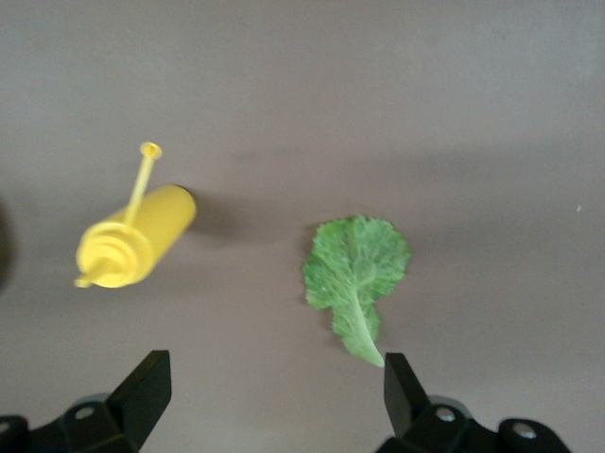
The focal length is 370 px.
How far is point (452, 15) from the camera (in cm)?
34.4
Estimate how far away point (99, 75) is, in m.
0.341
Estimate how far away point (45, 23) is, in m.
0.326
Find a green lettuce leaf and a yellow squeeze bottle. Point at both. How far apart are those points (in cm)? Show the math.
Green lettuce leaf: pixel (357, 259), depth ≈ 39.2 cm
Yellow squeeze bottle: pixel (120, 249), depth ≈ 23.8 cm
Gap in the image plane ≈ 17.8 cm
Depth gap = 39.2 - 23.8 = 15.4 cm
Distance = √(gap in the image plane² + depth gap²) = √(17.8² + 15.4²) = 23.5 cm
